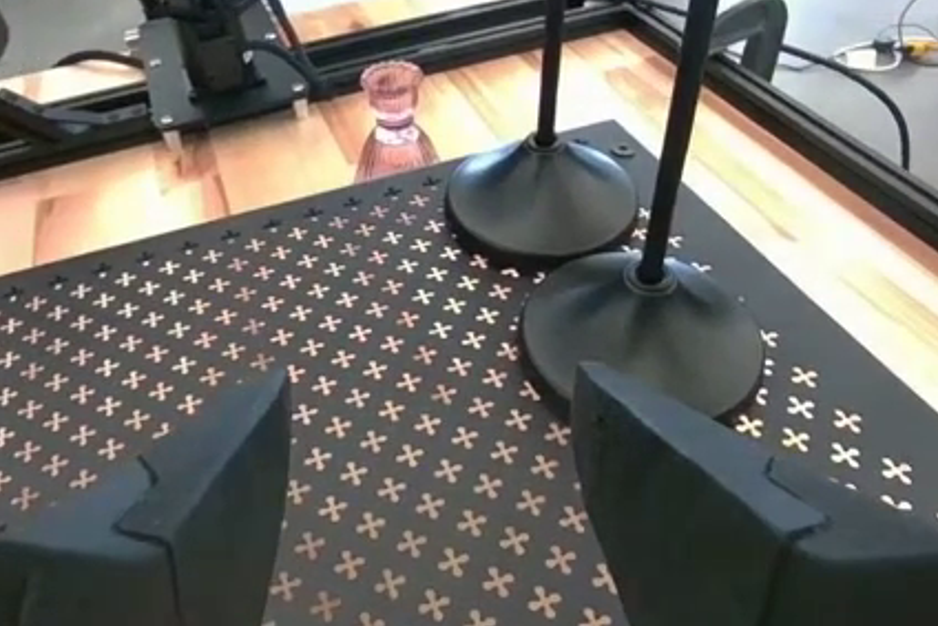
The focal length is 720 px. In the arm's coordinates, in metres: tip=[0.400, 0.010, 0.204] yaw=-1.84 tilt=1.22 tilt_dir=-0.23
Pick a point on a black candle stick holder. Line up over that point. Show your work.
Black candle stick holder: pixel (629, 310)
Going straight down, the gripper lands at: (453, 621)
Error right in the image ≈ 0.054 m
Error up in the image ≈ 0.070 m
Image right, in the arm's axes = (cos(yaw), sin(yaw)) = (cos(-1.84), sin(-1.84)) = (-0.266, -0.964)
Image up, in the arm's axes = (-sin(yaw), cos(yaw)) = (0.964, -0.266)
Move = error right × image right + error up × image up = 0.054 × (-0.266, -0.964) + 0.070 × (0.964, -0.266) = (0.053, -0.071) m
Target = tip + move = (0.400, 0.010) + (0.053, -0.071) = (0.453, -0.061) m
Distance to move = √(0.053² + (-0.071)²) = 0.089 m
Lined up before the move (within 0.02 m)? 0.089 ≥ 0.02, so no
